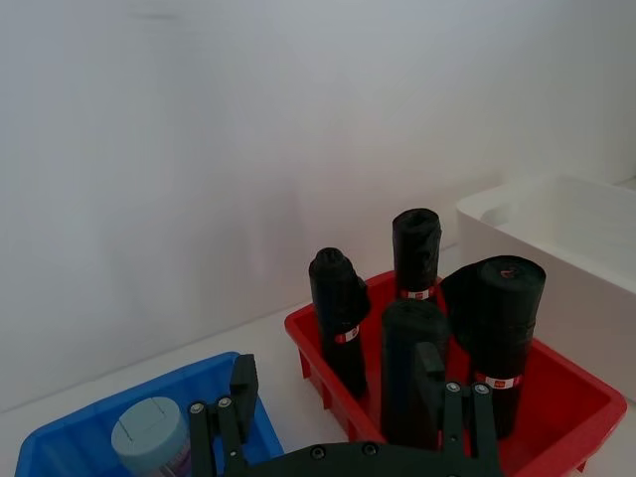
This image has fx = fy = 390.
Determine whether the black roll at (339, 292) is narrower than 1 in.
a) Yes
b) No
b) No
The black roll at (339, 292) — depth?
a) 23.6 in
b) 12.4 in
c) 44.9 in
b) 12.4 in
Find the distance between the black roll at (339, 292) and the white box at (570, 224).
a) 6.1 in
b) 9.9 in
c) 25.9 in
d) 16.0 in
d) 16.0 in
